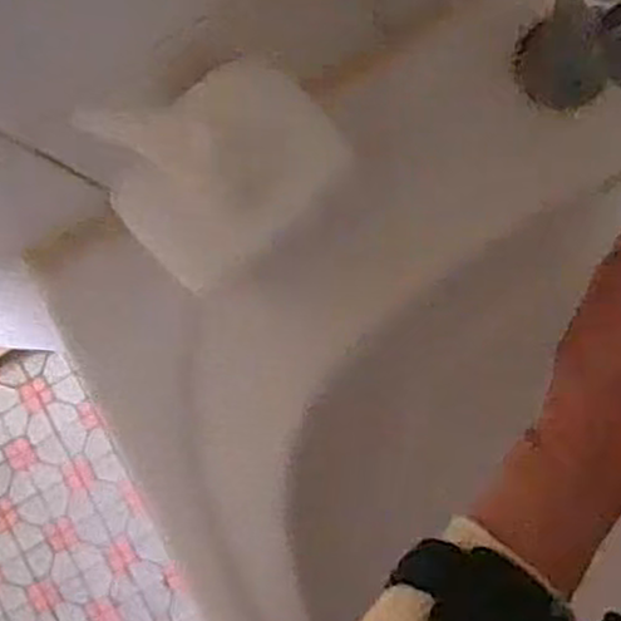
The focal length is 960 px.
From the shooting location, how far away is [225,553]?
462 millimetres

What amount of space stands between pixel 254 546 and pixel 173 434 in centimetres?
6.7

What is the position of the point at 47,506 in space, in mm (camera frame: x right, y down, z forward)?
(-354, 264, 1296)

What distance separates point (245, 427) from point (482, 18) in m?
0.226

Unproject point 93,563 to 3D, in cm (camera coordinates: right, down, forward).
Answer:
(-28.9, 33.9, 127.8)

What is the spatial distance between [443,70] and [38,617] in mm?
1060

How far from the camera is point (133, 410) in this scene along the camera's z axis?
1.536 feet

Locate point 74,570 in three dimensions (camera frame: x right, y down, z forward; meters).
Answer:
(-0.313, 0.346, 1.275)

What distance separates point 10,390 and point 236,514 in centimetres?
92.3

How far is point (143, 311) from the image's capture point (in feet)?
1.568

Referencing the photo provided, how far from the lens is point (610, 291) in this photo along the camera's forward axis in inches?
15.97

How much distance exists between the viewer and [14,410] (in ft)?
4.286

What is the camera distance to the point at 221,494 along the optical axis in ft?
1.533

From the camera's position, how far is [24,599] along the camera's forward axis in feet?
4.213

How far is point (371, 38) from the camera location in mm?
448

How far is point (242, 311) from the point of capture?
0.480 meters

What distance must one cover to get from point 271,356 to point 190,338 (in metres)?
0.041
